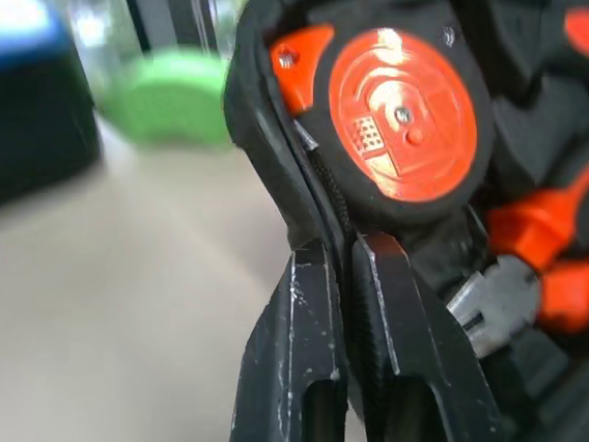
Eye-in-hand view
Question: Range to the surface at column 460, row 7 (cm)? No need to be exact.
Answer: 13 centimeters

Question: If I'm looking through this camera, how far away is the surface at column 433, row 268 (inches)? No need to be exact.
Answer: 5 inches

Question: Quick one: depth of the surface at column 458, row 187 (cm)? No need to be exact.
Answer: 11 centimeters

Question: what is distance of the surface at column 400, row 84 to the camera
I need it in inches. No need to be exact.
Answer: 4 inches

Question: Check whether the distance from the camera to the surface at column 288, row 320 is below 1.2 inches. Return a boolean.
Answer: false

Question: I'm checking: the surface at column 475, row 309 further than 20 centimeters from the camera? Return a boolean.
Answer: false

